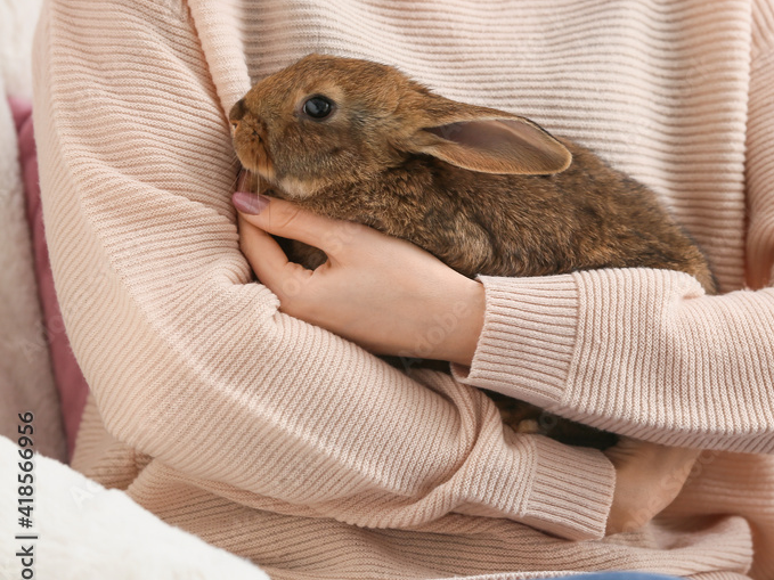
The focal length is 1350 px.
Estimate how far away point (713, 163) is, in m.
0.89
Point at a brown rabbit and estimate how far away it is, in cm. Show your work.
Pixel: (448, 184)
Endpoints: (239, 101), (715, 286)
Apparent span = sqrt((715 - 239)**2 + (286 - 101)**2) = 511 px
Physical span ~ 30.1 cm
Depth = focal length * physical span / apparent span = 1350 * 30.1 / 511 = 79.5 cm
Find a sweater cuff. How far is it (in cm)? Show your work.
Pixel: (526, 338)
Endpoints: (507, 393), (545, 277)
Apparent span = sqrt((545 - 507)**2 + (393 - 277)**2) = 122 px
Physical span ~ 6.9 cm
Depth = focal length * physical span / apparent span = 1350 * 6.9 / 122 = 76.4 cm
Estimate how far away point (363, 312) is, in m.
0.78
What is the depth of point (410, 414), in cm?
77.1
